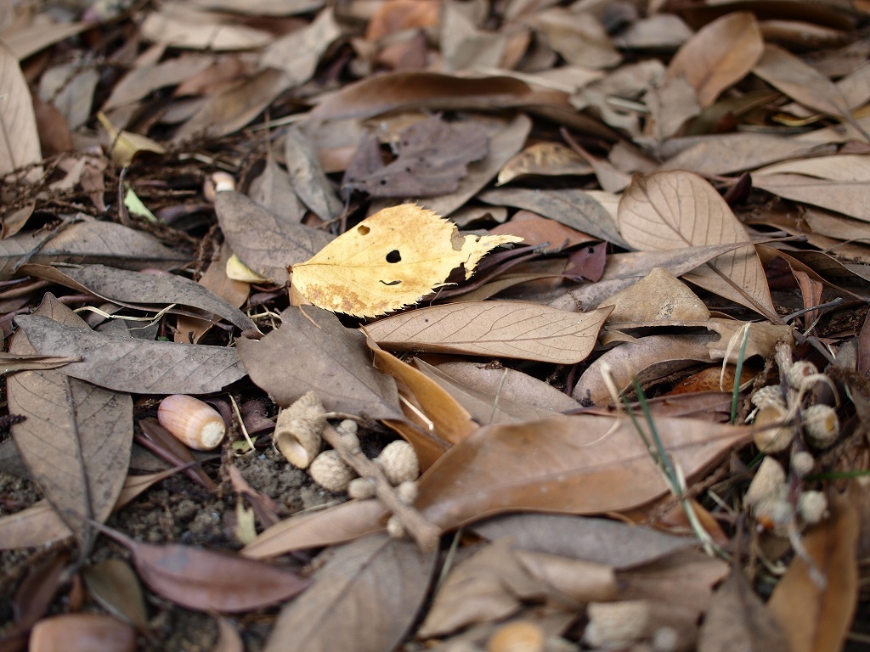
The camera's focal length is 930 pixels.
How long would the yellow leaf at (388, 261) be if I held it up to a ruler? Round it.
7 centimeters.
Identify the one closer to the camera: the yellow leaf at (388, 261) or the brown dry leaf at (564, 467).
The brown dry leaf.
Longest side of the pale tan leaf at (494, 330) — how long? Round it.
7 centimeters.
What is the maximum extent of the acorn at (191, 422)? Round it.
2 centimeters.
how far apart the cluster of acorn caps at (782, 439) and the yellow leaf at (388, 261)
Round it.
12 centimeters.
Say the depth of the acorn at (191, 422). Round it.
26 centimeters.
